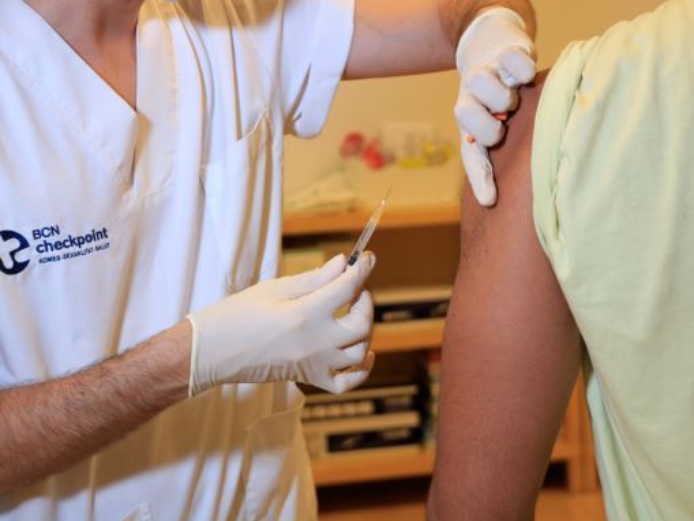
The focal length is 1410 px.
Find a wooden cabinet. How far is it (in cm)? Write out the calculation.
Position in the image: (420, 265)
Edges: (355, 210), (576, 491)
Span in pixels = √((576 − 355)² + (491 − 210)²) = 357 px
Physical span ≈ 52.6 cm
Depth = focal length × physical span ÷ span in pixels = 1410 × 52.6 ÷ 357 = 207.7 cm
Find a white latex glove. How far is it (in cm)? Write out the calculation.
Position in the image: (490, 89)
Edges: (480, 203), (502, 8)
Span in pixels = √((502 − 480)² + (203 − 8)²) = 196 px
Physical span ≈ 14.8 cm
Depth = focal length × physical span ÷ span in pixels = 1410 × 14.8 ÷ 196 = 106.5 cm
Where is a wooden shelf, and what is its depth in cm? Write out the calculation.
Position in the image: (394, 464)
Edges: (312, 469), (574, 448)
Span in pixels = √((574 − 312)² + (469 − 448)²) = 263 px
Physical span ≈ 38.3 cm
Depth = focal length × physical span ÷ span in pixels = 1410 × 38.3 ÷ 263 = 205.3 cm
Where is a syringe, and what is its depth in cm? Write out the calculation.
Position in the image: (367, 232)
Edges: (349, 266), (390, 187)
Span in pixels = √((390 − 349)² + (266 − 187)²) = 89 px
Physical span ≈ 7.2 cm
Depth = focal length × physical span ÷ span in pixels = 1410 × 7.2 ÷ 89 = 114.1 cm
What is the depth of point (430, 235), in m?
2.200
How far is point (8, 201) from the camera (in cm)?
103.5
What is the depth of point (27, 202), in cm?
104.1
